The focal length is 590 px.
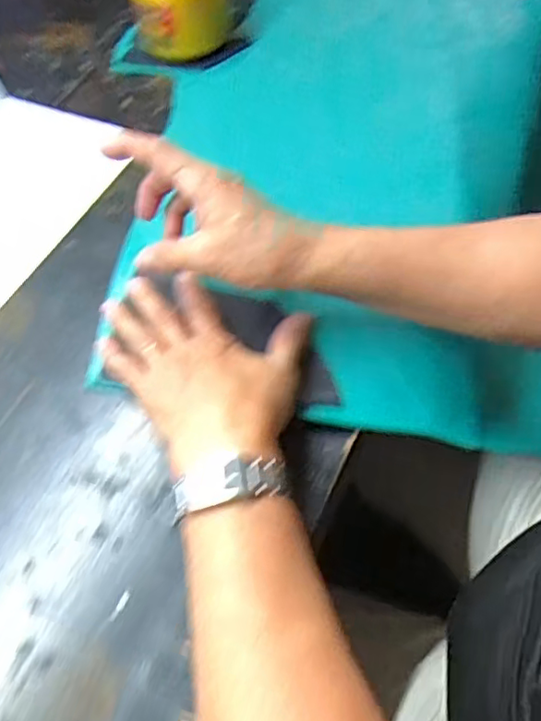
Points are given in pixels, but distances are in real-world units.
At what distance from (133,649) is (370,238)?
259 millimetres

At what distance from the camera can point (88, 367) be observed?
40.8 cm

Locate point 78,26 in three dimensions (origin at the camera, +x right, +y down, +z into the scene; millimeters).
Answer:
(-222, -388, 664)

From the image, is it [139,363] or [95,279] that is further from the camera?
[95,279]

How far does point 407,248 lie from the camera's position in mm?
342

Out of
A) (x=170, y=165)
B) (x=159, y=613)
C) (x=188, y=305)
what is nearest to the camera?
(x=159, y=613)

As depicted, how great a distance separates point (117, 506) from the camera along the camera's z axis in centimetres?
35.6

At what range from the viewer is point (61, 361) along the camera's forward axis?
41.5 centimetres

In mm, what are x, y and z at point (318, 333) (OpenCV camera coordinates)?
(34, -19, 413)

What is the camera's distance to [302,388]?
0.386m

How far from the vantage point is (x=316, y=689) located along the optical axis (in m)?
0.238

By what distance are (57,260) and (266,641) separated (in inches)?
13.71

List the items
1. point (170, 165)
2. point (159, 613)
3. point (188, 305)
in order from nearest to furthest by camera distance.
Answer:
1. point (159, 613)
2. point (170, 165)
3. point (188, 305)

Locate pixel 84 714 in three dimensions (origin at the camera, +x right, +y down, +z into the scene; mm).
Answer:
(-92, 174, 296)

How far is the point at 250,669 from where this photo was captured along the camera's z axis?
0.239 m

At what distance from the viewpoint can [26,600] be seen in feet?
1.071

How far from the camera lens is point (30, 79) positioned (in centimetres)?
61.9

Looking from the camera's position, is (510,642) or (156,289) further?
(156,289)

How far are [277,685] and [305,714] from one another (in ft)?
0.046

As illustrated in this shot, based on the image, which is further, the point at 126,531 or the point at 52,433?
the point at 52,433

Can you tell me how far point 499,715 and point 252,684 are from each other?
17.6cm

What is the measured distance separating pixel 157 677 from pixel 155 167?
288 mm

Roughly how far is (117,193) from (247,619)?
1.236 ft
